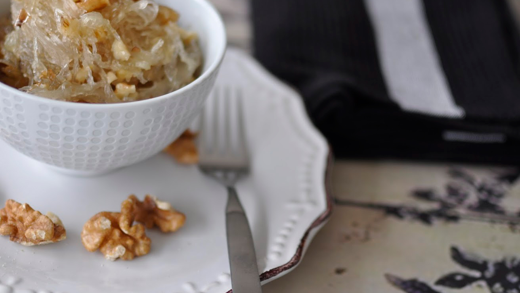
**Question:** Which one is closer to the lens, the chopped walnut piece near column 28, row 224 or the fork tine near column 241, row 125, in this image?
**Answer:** The chopped walnut piece

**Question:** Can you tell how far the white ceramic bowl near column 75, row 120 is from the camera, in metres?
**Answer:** 0.33 m

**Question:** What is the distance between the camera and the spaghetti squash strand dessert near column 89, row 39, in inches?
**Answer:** 14 in

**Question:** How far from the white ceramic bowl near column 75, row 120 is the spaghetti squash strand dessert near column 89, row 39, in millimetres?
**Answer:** 37 mm

